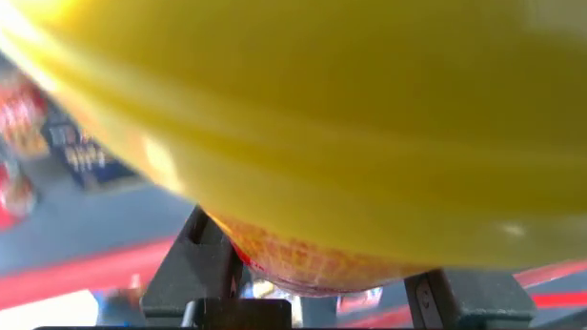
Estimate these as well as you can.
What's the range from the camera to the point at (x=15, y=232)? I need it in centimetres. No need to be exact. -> 34cm
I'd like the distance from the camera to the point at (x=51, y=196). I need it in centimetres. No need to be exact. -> 37cm
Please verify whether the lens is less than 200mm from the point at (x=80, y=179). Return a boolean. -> False
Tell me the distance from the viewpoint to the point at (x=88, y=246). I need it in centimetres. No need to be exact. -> 33cm
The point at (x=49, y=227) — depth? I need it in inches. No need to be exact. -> 14in
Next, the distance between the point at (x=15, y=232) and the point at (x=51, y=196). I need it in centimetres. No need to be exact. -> 5cm
